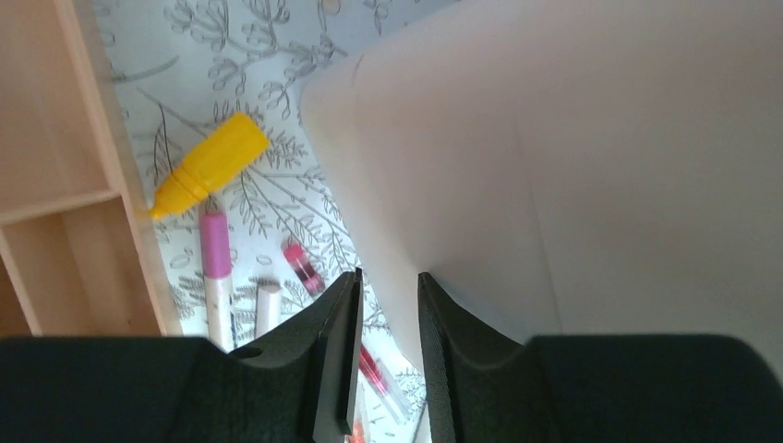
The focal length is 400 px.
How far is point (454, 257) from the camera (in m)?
0.128
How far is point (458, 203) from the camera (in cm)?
11.7
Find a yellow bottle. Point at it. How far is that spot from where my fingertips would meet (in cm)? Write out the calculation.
Where the fingertips would meet: pixel (387, 276), depth ~ 14.9 cm
Yellow bottle: pixel (234, 145), depth ~ 17.6 cm
Ahead = object depth - fingertip depth = 17.6 - 14.9 = 2.7 cm
Right of the fingertips ~ -6.8 cm
Down from the fingertips ~ -5.5 cm
Straight-line distance = sqrt(ahead**2 + right**2 + down**2) = sqrt(2.7**2 + (-6.8)**2 + (-5.5)**2) = 9.2 cm
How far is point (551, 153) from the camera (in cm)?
8.6
